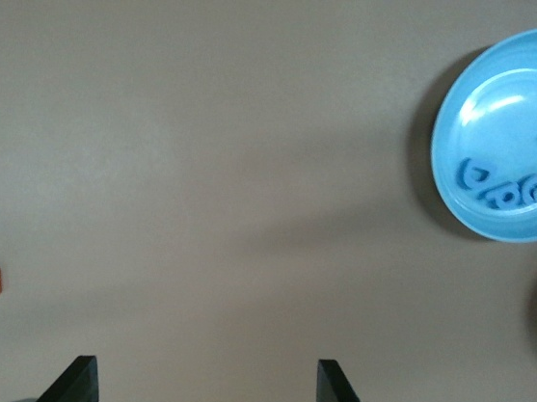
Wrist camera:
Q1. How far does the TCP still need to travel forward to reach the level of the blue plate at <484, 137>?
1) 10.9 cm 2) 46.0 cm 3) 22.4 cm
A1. 3) 22.4 cm

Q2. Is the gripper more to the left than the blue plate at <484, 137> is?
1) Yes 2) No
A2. 1) Yes

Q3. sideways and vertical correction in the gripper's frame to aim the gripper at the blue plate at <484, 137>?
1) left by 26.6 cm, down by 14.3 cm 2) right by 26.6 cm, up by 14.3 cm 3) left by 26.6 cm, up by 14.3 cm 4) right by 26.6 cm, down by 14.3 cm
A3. 2) right by 26.6 cm, up by 14.3 cm

